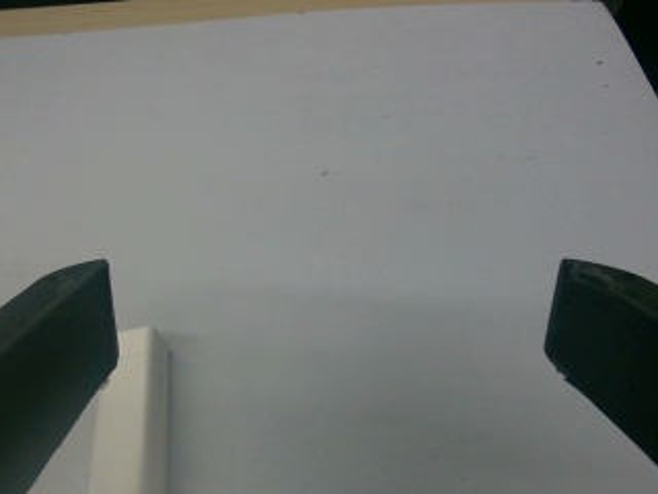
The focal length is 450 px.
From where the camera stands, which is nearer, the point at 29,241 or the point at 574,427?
the point at 574,427

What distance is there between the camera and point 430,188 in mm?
218

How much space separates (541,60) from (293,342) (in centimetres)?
22.0

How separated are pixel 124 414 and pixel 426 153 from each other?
180 millimetres

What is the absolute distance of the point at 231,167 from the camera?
0.239 meters

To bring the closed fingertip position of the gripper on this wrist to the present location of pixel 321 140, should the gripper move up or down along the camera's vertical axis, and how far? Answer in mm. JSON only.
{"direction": "up", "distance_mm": 64}

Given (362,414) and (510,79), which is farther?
(510,79)

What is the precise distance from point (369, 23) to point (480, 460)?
279 mm

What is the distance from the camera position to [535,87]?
256mm

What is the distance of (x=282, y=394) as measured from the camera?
0.536 feet

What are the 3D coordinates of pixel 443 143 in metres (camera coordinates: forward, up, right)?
(0.236, 0.053, 0.058)

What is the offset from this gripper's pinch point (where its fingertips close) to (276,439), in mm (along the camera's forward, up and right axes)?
(41, -60, -17)

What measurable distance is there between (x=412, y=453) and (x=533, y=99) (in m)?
0.196

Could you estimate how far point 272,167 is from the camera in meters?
0.236

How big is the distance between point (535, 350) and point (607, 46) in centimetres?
20.3

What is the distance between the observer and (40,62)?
13.20 inches

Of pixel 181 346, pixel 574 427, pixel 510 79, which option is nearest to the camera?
pixel 574 427

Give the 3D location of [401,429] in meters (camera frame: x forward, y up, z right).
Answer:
(0.154, -0.061, 0.024)

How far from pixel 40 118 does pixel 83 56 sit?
0.077 m

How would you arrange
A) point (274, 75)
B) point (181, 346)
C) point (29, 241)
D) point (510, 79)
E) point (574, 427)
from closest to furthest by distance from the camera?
point (574, 427) < point (181, 346) < point (29, 241) < point (510, 79) < point (274, 75)

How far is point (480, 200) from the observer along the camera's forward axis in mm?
211

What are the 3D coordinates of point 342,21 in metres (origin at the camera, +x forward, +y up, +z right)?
(0.319, 0.161, 0.009)

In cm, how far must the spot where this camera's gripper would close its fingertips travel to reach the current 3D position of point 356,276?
8.0

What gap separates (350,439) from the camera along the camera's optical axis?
15.3 centimetres

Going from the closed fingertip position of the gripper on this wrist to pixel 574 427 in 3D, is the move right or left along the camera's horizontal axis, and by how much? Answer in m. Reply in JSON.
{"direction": "right", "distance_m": 0.080}

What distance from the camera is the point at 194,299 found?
191 mm

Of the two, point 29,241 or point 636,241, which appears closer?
point 636,241
